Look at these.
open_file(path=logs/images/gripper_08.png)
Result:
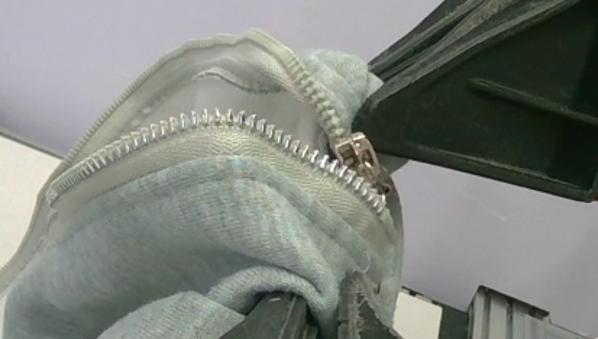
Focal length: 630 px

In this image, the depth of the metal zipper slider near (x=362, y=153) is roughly 15 centimetres.
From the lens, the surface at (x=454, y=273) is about 78 centimetres away.
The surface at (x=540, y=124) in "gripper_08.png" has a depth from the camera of 18 centimetres.
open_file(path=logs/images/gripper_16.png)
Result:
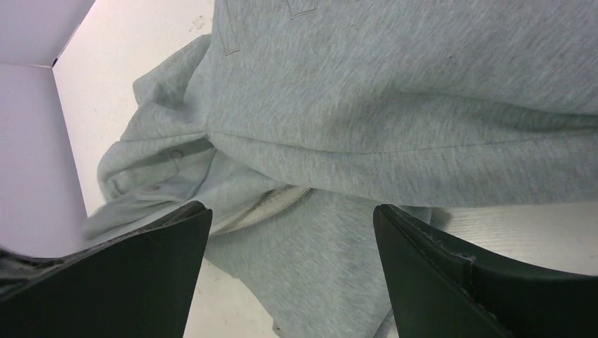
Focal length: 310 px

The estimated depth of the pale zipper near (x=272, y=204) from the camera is 31 centimetres.
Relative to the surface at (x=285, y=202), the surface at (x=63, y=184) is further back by 48 centimetres.
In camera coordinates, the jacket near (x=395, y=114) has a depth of 21 centimetres.
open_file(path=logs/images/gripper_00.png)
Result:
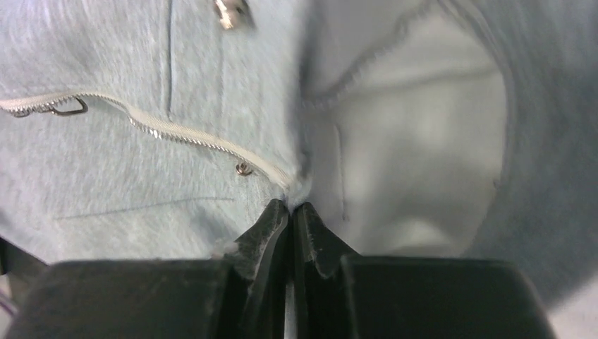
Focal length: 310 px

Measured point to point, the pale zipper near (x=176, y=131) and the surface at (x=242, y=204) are 6 centimetres apart.
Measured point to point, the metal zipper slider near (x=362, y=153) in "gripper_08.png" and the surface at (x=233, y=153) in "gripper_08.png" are 4 centimetres apart.
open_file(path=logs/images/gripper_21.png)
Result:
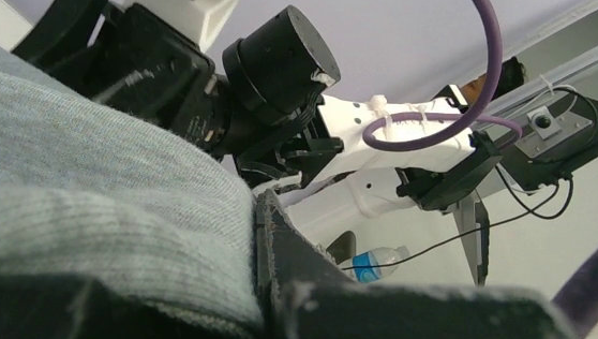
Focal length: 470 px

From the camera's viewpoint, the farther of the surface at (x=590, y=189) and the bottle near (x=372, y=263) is the surface at (x=590, y=189).
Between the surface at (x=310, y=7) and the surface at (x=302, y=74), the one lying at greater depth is the surface at (x=310, y=7).
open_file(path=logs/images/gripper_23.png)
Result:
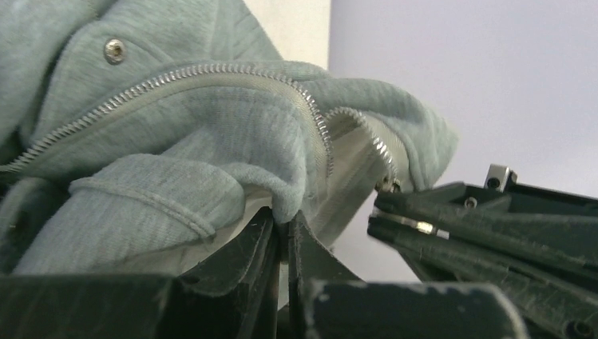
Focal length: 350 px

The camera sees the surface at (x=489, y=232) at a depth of 12 centimetres.
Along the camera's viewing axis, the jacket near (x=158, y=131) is 14 centimetres out.
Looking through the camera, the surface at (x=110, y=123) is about 14 centimetres away.
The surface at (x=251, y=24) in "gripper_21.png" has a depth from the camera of 76 centimetres.
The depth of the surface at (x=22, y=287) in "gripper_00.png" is 43 centimetres.
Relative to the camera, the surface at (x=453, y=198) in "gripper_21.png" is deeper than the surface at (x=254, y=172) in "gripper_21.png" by 19 centimetres.
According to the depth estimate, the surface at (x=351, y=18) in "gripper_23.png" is 73 centimetres from the camera.
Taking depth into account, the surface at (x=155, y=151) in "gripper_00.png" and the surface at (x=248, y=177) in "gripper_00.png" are 8 centimetres apart.
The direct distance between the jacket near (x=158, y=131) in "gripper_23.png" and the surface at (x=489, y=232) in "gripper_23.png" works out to 13 centimetres.
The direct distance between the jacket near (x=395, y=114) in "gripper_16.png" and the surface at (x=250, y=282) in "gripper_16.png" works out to 25 centimetres.
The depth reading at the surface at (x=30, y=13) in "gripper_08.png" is 81 centimetres.
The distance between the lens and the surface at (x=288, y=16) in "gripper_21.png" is 27 centimetres.
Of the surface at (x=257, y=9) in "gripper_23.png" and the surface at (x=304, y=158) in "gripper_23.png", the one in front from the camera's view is the surface at (x=304, y=158) in "gripper_23.png".
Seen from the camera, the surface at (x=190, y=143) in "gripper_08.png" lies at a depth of 13 centimetres.
